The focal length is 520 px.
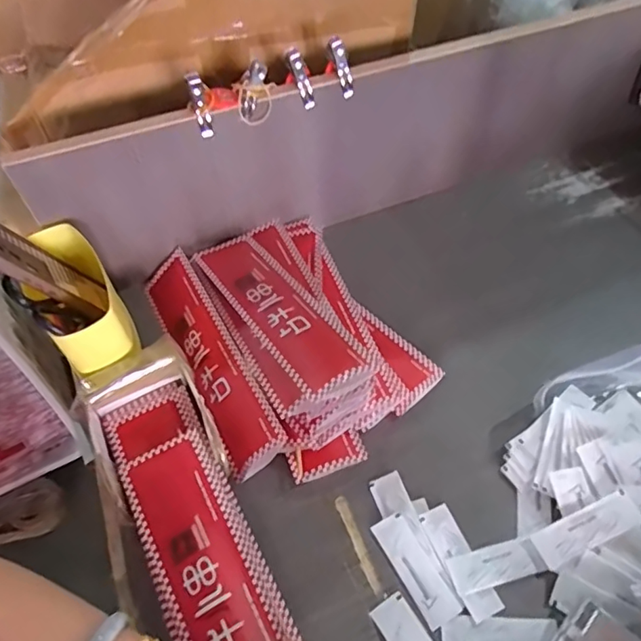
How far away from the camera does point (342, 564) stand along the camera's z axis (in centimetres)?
46.1

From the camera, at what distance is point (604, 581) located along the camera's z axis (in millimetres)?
433

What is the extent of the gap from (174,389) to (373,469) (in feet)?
0.705

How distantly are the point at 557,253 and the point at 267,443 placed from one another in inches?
17.68

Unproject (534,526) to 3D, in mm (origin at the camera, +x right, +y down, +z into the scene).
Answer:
(192, 184, 470)

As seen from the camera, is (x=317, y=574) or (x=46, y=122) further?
(x=46, y=122)

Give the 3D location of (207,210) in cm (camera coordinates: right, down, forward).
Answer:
(-13.2, -12.8, 60.9)

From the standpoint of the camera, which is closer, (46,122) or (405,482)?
(405,482)

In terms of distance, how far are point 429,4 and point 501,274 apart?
0.497 metres

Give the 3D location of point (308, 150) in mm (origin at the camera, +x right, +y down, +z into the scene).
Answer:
(-14, -195, 600)

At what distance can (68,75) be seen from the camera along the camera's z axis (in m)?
0.535

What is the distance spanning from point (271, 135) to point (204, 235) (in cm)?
14.6

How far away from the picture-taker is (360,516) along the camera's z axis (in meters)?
0.482

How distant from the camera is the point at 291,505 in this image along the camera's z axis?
0.490m

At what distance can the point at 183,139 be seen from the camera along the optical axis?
53.0cm

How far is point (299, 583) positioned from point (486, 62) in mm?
574

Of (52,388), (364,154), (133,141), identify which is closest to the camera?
(133,141)

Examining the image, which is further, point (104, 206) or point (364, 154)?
point (364, 154)

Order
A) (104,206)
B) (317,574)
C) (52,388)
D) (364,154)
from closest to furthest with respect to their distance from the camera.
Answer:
(317,574) → (104,206) → (364,154) → (52,388)

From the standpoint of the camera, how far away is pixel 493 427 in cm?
53.0

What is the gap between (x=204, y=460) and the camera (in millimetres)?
481

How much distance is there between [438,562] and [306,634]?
12.5cm

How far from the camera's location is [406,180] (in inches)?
26.50
